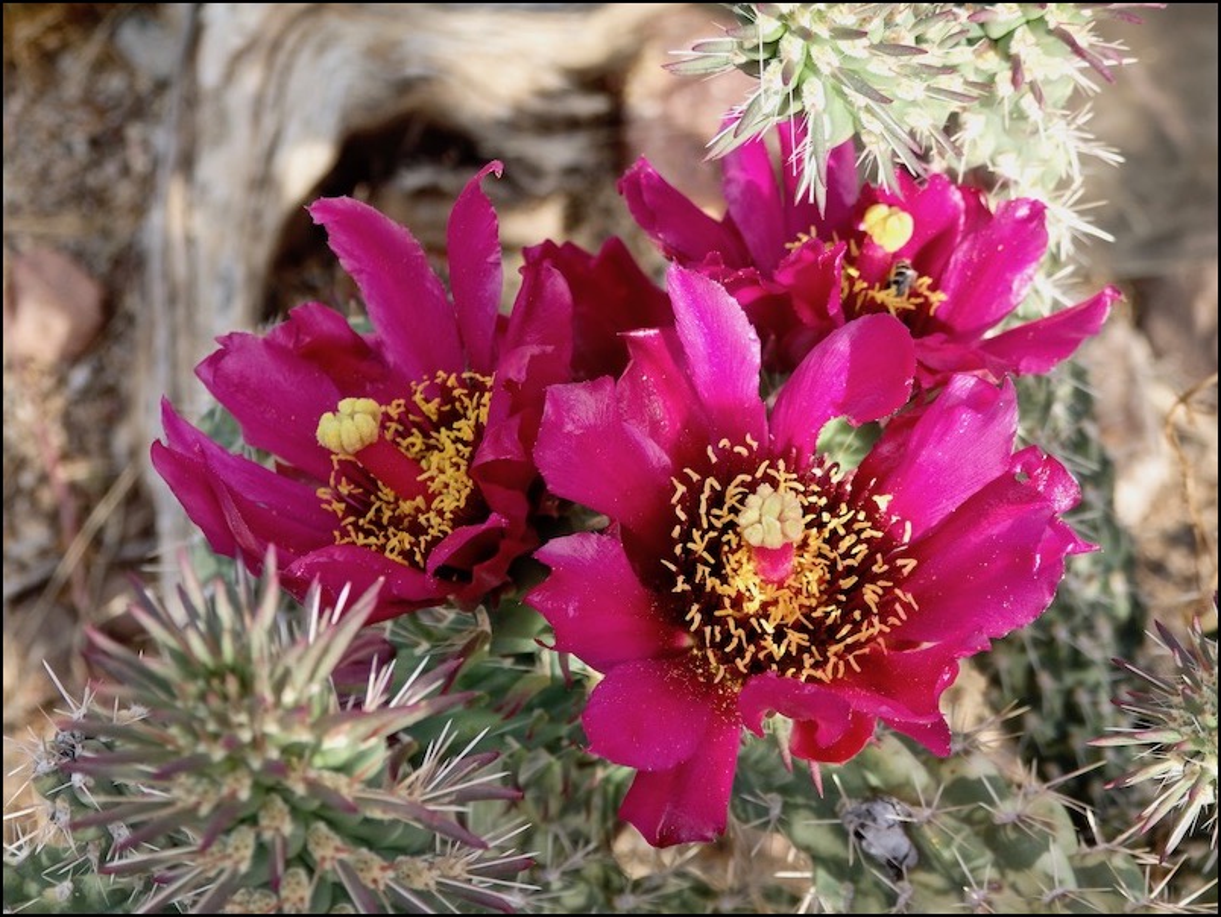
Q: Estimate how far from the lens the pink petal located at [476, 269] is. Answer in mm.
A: 269 mm.
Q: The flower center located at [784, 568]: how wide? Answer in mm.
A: 31 mm.
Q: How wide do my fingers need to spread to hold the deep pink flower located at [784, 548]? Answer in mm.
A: 66 mm.
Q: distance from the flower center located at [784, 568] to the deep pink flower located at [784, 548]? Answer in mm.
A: 3 mm.
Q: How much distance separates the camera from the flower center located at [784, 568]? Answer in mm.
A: 252 mm.
